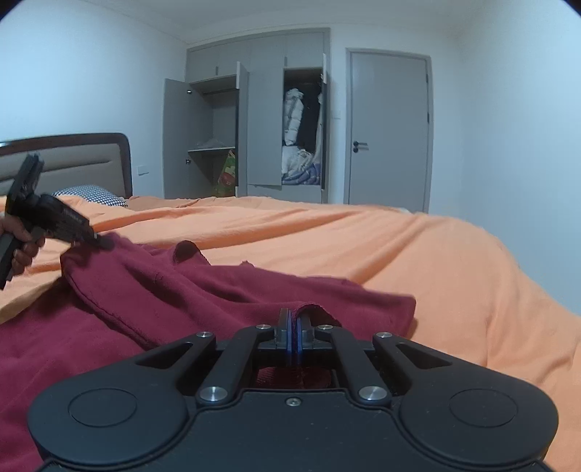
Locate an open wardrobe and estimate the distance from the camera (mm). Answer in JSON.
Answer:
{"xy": [261, 127], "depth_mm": 2547}

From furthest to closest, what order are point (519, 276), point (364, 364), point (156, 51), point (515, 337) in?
point (156, 51) → point (519, 276) → point (515, 337) → point (364, 364)

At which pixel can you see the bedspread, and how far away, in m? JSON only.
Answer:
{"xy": [435, 261], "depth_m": 0.382}

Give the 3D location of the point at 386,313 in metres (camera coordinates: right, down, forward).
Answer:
(0.090, 0.061, 0.252)

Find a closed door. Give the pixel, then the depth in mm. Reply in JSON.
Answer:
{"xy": [389, 134], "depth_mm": 2354}

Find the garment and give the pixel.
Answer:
(182, 291)

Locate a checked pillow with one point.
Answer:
(87, 192)

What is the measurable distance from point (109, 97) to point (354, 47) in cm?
233.1

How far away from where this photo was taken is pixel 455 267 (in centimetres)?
35.6

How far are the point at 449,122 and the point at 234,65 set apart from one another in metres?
2.297

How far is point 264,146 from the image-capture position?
102.69 inches

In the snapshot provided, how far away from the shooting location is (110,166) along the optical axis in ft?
5.356

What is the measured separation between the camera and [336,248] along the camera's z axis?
461 mm

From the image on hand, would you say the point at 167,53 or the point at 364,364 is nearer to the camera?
the point at 364,364

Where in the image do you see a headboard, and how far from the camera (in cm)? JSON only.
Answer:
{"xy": [73, 160], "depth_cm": 130.4}

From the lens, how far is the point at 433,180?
7.863 feet

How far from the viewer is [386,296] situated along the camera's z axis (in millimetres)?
264

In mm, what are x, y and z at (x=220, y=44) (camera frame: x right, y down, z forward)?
(-815, -2293, 2295)

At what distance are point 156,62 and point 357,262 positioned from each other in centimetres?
291.3

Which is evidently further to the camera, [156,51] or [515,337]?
[156,51]

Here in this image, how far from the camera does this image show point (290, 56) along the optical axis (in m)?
2.244

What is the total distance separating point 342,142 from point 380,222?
2.152 m

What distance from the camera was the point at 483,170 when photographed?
5.964 feet
